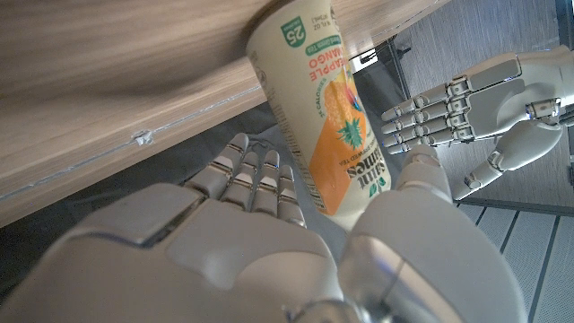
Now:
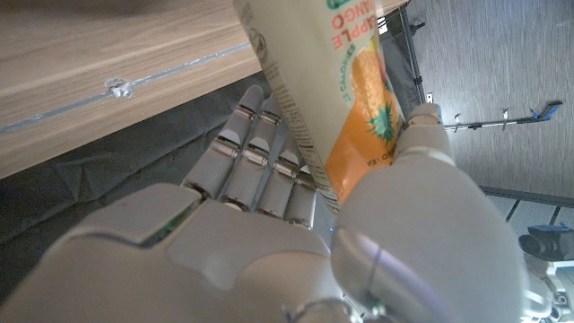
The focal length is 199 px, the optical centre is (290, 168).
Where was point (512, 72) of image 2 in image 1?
hidden
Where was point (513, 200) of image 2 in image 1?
[513, 211]
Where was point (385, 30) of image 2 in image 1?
[375, 60]
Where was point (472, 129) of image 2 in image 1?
[465, 143]
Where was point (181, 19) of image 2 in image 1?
[206, 83]
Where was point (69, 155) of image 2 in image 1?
[81, 193]
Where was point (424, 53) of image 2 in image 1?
[413, 74]
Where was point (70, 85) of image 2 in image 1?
[104, 142]
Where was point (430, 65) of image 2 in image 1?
[419, 86]
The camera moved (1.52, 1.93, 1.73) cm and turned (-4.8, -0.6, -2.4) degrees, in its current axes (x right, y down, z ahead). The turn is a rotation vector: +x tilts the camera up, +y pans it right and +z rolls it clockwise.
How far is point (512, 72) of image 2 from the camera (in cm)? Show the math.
In image 1: hidden, so can't triangulate
Depth ≈ 119.2 cm
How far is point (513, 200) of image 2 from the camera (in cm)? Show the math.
In image 1: (513, 211)
Lens distortion: small
Without the rotation = (513, 211) rotated by (4.8, 0.6, 2.4) degrees = (512, 203)
Shift in y = 203 - 200 = 3 px, too small to triangulate
Depth ≈ 158.4 cm
